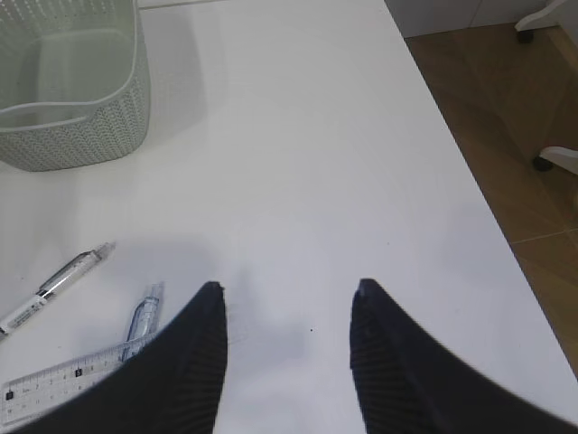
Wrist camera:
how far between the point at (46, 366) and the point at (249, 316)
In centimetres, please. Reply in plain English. Between the point at (46, 366) and the point at (249, 316), the distance is 15.1cm.
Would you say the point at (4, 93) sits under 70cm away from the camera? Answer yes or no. Yes.
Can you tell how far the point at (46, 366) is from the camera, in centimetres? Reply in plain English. Measured from the camera, the point at (46, 366) is 32.6cm away.
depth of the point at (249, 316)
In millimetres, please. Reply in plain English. The estimated depth of the point at (249, 316) from the camera is 350mm.
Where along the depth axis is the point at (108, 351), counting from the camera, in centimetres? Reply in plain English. Measured from the camera, the point at (108, 351) is 32.9cm away.
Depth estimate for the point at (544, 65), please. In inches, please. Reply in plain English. The camera is separated from the point at (544, 65) by 58.6in.
